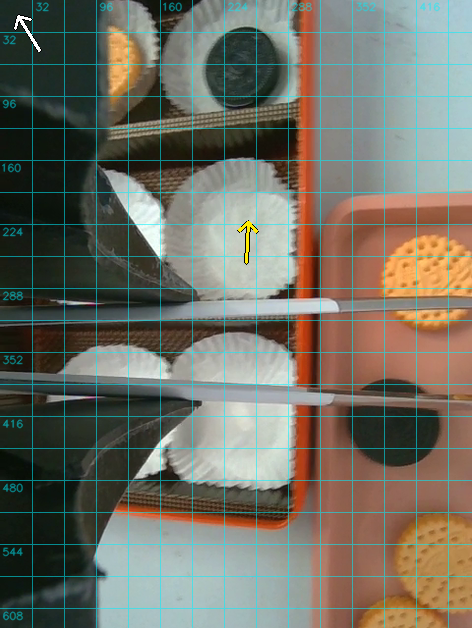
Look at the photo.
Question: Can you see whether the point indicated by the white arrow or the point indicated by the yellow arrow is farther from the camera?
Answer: point indicated by the yellow arrow

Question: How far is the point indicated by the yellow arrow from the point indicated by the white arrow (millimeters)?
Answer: 240

